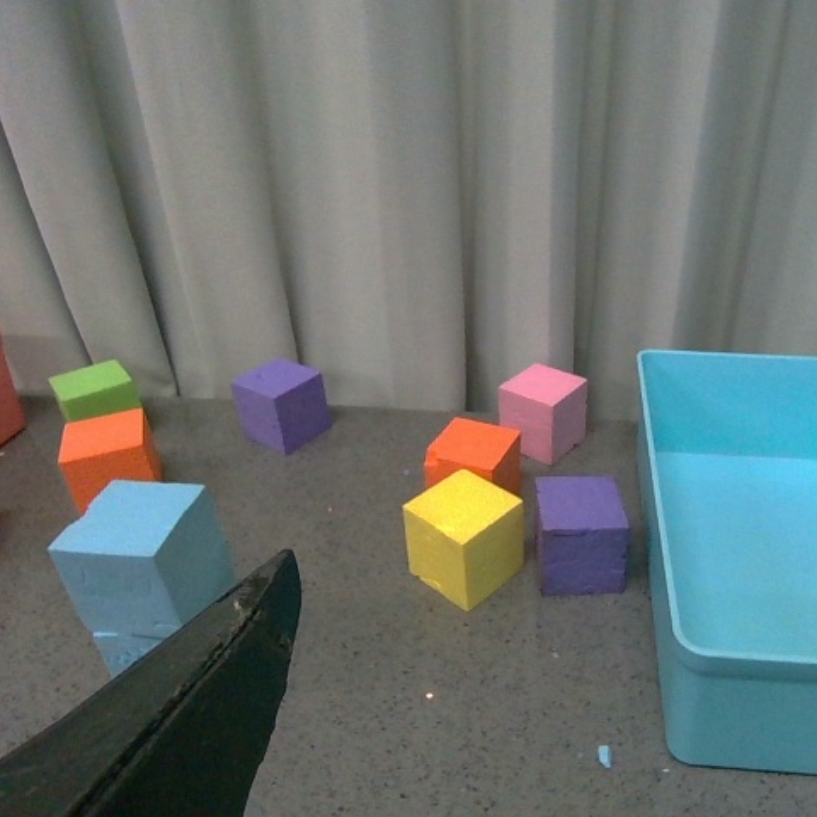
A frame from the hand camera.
Are your fingers closer to the teal bin near [780, 690] or the yellow cube near [462, 537]?
(A) the teal bin (B) the yellow cube
Answer: A
